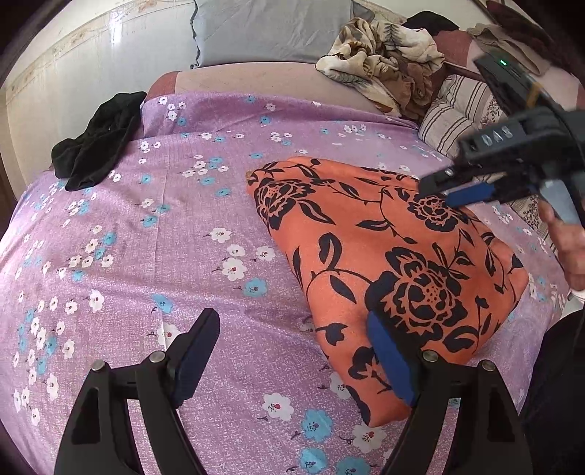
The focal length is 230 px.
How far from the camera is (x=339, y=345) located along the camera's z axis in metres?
0.110

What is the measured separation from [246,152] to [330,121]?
28.1cm

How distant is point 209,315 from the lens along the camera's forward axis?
3.77 inches

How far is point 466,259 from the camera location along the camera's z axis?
0.464 feet

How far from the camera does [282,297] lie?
186 mm

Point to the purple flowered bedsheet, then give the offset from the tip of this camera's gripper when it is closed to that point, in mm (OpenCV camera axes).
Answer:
(182, 255), offset (-110, -30, 79)

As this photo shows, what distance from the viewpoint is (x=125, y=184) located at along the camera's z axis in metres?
0.306

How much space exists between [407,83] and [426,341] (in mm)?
767

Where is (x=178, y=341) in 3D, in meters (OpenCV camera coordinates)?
(-0.045, 0.036, 0.075)

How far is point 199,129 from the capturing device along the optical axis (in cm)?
45.6

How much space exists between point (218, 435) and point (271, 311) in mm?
100

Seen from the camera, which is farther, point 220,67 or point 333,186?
point 220,67

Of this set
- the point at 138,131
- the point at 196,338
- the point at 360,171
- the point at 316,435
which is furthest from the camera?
the point at 138,131

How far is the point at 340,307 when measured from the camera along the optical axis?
0.393ft

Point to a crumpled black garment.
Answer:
[95,143]

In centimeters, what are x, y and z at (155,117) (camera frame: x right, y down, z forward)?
(-33.1, -32.7, 39.9)

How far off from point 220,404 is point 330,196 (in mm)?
183

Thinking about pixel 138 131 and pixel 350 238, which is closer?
pixel 350 238

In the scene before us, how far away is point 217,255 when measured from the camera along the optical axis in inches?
8.42
